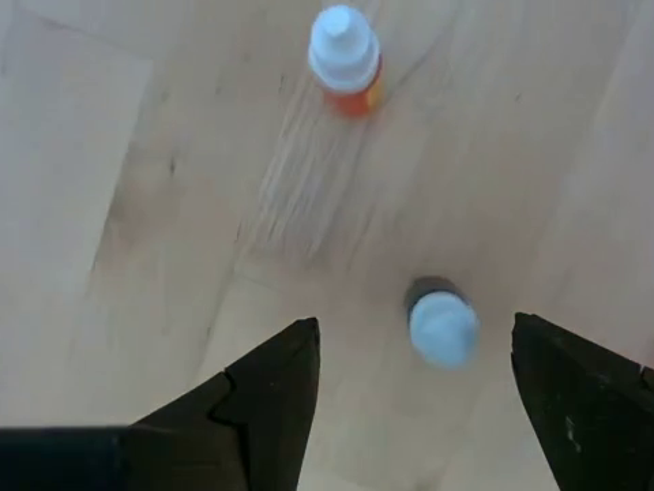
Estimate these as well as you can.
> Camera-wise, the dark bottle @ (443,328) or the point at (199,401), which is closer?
point at (199,401)
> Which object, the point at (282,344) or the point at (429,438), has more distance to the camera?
point at (429,438)
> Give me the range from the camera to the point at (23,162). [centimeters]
16.3
